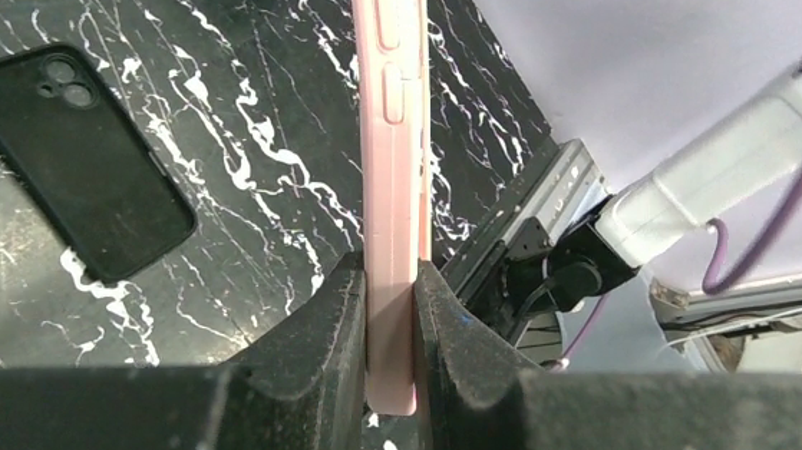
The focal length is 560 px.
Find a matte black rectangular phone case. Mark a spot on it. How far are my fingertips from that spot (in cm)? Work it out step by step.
Where the fingertips would meet: at (389, 269), depth ≈ 14.9 cm
Matte black rectangular phone case: at (49, 113), depth ≈ 34.8 cm
Forward = object depth - fingertip depth = 34.8 - 14.9 = 19.9 cm
Right of the fingertips ≈ -21.6 cm
Down from the fingertips ≈ -7.3 cm
Total distance = √(forward² + right² + down²) = √(19.9² + (-21.6)² + (-7.3)²) = 30.3 cm
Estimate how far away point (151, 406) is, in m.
0.033
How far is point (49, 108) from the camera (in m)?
0.350
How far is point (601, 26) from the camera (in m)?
0.679
